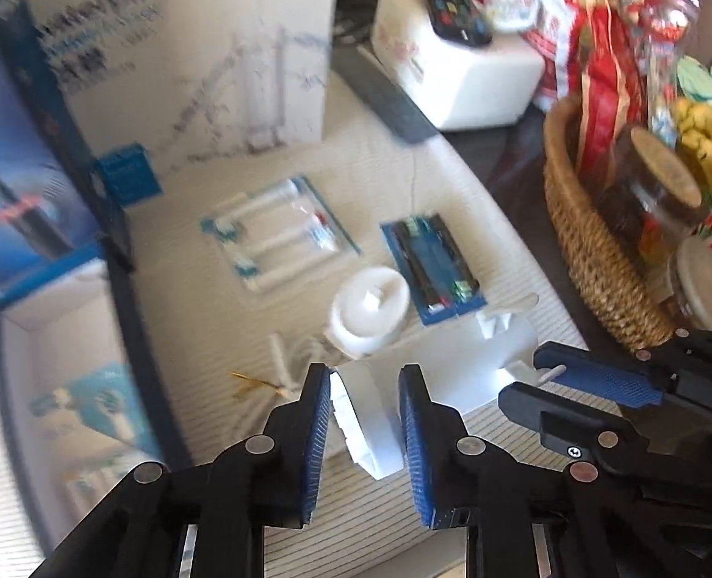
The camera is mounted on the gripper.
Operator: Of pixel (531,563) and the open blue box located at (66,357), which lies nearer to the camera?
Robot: pixel (531,563)
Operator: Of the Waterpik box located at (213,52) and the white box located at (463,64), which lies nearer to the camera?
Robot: Waterpik box
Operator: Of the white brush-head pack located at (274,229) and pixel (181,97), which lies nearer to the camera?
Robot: pixel (181,97)
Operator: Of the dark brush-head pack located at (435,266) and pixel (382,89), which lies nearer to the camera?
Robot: dark brush-head pack located at (435,266)
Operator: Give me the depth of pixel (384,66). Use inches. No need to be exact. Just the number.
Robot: 14
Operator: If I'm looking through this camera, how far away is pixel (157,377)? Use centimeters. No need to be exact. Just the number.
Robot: 21
